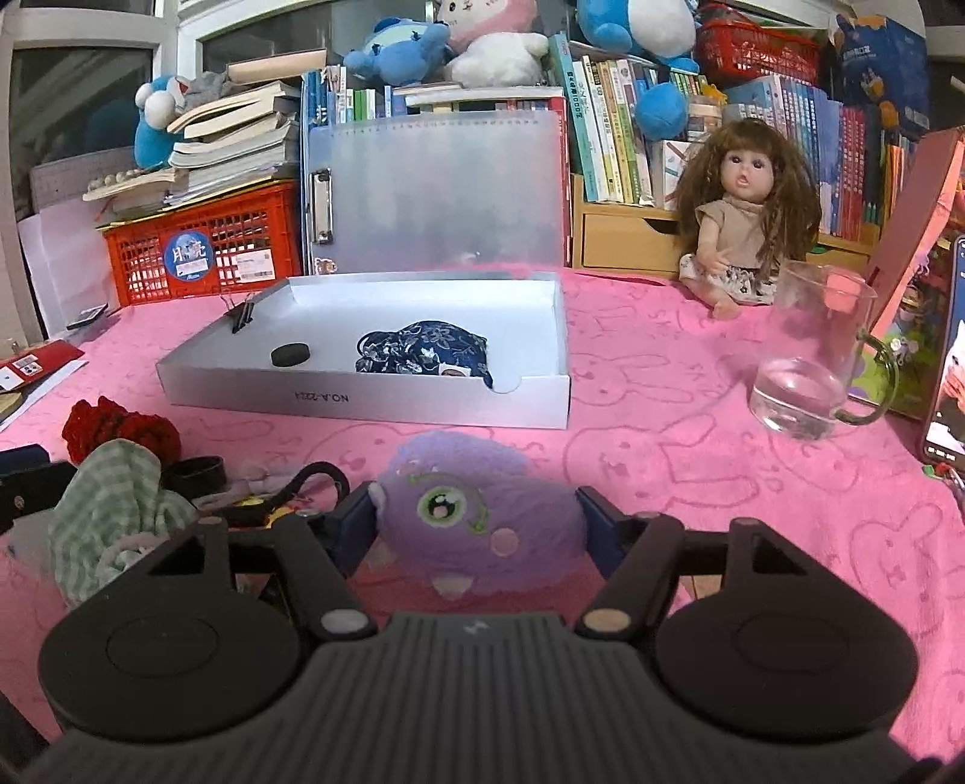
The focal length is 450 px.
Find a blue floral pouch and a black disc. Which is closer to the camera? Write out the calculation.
Blue floral pouch: at (423, 356), depth: about 28.3 cm
Black disc: at (290, 354), depth: about 34.9 cm
Depths: 28.3 < 34.9
Closer: blue floral pouch
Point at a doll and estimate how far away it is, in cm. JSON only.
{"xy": [742, 224], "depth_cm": 43.2}
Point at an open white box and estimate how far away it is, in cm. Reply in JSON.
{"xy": [362, 401], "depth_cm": 26.5}
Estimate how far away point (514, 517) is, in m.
0.118
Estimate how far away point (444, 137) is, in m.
0.497
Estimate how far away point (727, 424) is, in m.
0.250
